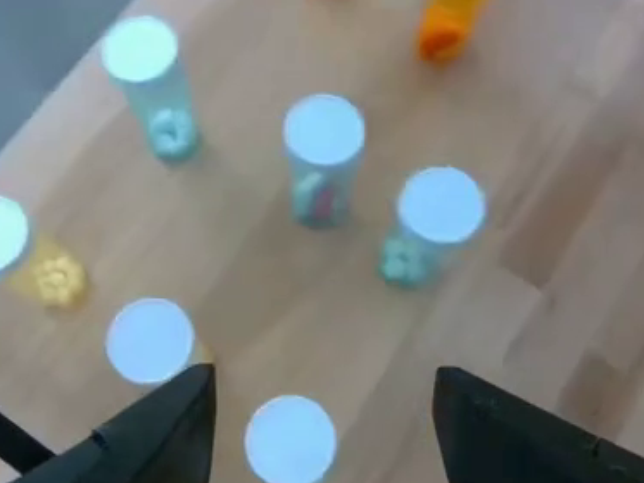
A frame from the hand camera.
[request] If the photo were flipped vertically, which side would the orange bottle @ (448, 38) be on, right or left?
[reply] right
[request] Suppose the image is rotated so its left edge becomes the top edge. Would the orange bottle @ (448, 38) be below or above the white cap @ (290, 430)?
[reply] below
